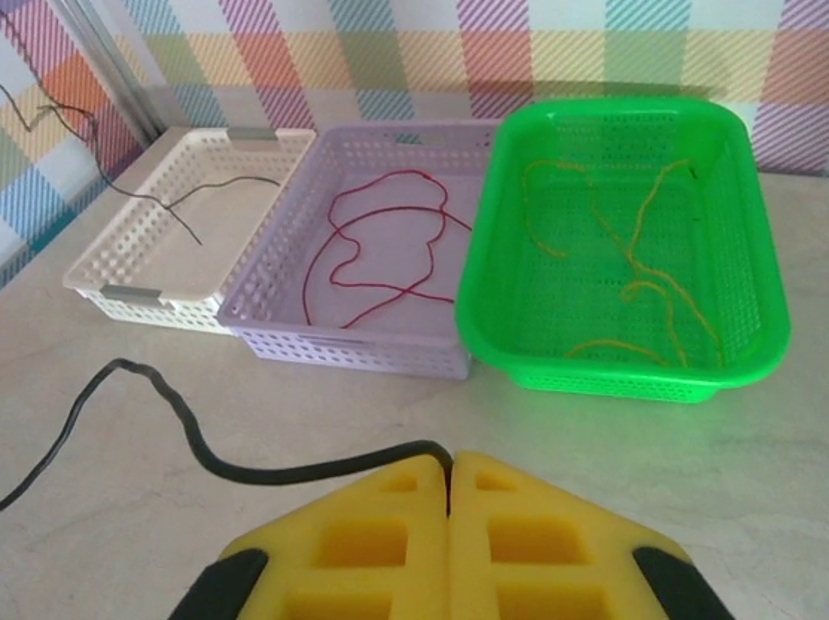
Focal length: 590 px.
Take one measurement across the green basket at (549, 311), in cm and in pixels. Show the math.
Physical span ≈ 26.3 cm
Opposite edges: (469, 249), (773, 249)
Span in the image = 773 − 469 = 304 px
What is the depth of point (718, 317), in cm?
55.2
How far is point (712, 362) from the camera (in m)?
0.532
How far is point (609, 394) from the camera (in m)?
0.522
